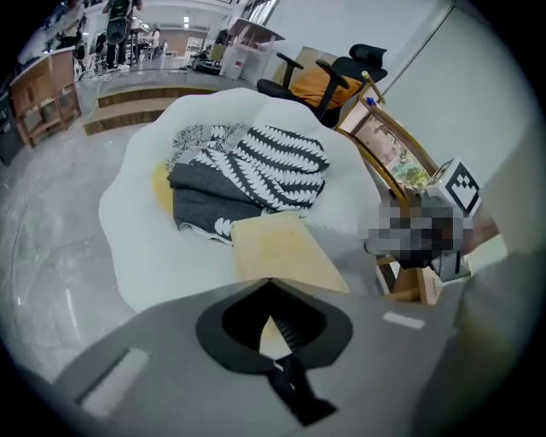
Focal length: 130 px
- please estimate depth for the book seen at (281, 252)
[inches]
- 9.2 in
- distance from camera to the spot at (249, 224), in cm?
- 27.1 cm
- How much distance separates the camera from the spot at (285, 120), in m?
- 0.431 m
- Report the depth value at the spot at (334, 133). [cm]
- 45.2 cm
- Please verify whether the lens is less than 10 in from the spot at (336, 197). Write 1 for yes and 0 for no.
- 0
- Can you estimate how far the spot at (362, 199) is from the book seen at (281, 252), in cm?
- 34.5 cm
